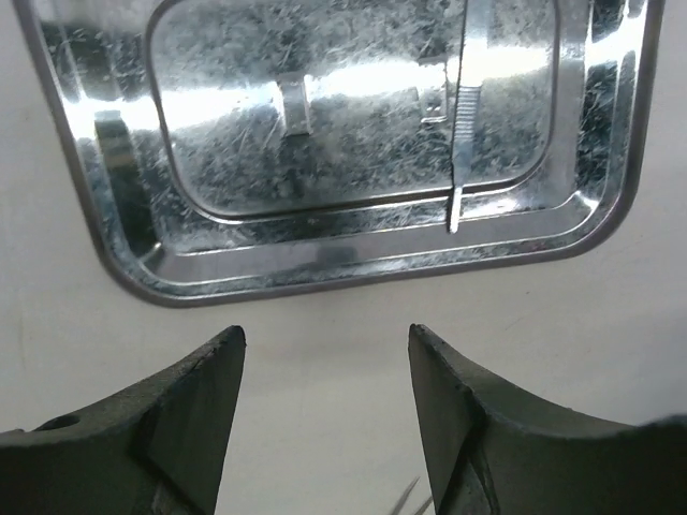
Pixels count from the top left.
measured distance the shiny tray at [354, 266] to point [526, 59] (mm): 119
measured distance point [547, 77] to the steel tray at [268, 161] (mm): 128
farther of the steel tray at [268, 161] and point [499, 468]: steel tray at [268, 161]
range to the shiny tray at [354, 266] (mm): 205
Distance (point [44, 366], point [281, 487]) (mm): 146
nearer item, point [312, 498] vs point [547, 77]: point [547, 77]
larger camera distance point [263, 356] or point [526, 59]: point [263, 356]
point [281, 487] camera depth (mm): 250
